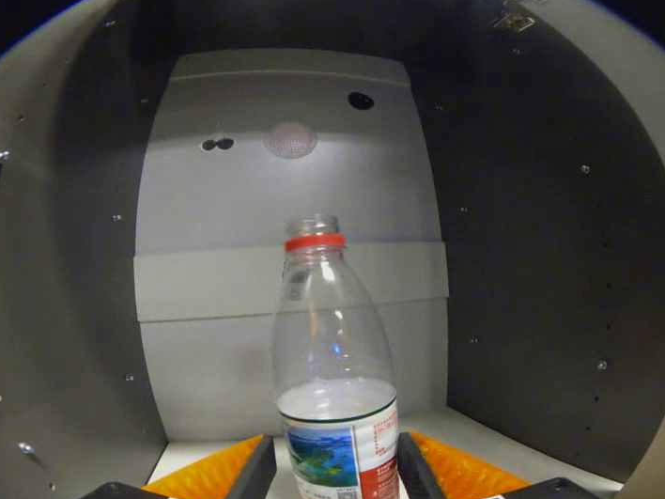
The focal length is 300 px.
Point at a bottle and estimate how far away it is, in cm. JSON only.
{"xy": [333, 378], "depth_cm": 13.2}
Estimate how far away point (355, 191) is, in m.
0.331
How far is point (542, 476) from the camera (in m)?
0.169
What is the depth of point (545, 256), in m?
0.204
